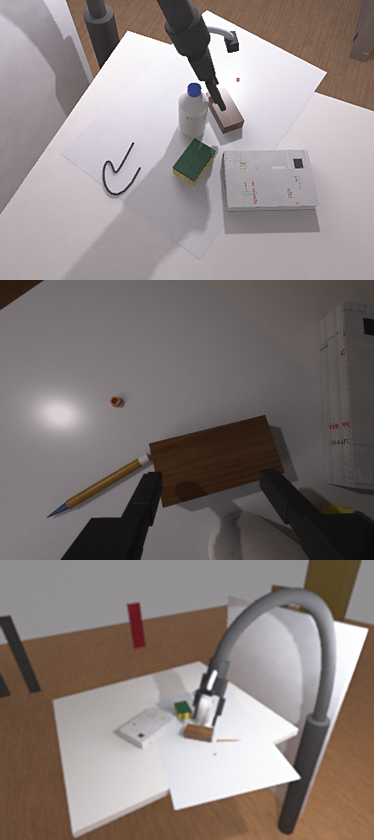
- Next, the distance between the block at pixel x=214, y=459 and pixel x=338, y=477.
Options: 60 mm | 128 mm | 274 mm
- 128 mm
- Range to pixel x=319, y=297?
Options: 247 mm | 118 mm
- 247 mm
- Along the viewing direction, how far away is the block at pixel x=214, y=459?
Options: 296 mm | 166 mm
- 166 mm
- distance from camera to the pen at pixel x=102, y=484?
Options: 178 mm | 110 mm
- 178 mm
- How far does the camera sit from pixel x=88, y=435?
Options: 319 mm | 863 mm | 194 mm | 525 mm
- 194 mm
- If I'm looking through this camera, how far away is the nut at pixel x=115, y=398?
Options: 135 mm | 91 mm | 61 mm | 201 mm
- 201 mm
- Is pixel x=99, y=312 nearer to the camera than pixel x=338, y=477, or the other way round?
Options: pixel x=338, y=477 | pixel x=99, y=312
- pixel x=338, y=477
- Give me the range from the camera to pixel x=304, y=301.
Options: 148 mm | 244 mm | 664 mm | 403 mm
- 244 mm
